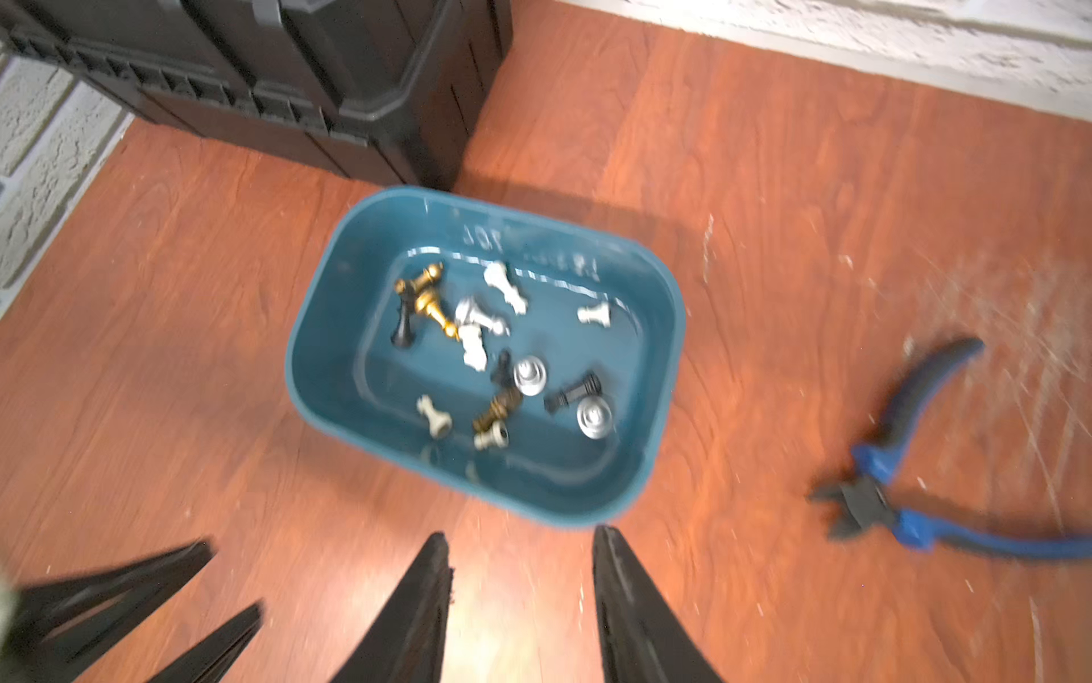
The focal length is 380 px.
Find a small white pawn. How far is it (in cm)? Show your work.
Pixel: (438, 418)
Opposite edges: (425, 395), (445, 435)
Span in the image = sqrt((445 - 425)^2 + (435 - 395)^2) = 45 px
Real span: about 3.3 cm
Distance from the camera = focal length * real span / span in the image = 380 * 3.3 / 45 = 27.9 cm
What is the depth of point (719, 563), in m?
0.25
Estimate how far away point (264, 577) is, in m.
0.30
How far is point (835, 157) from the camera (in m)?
0.30
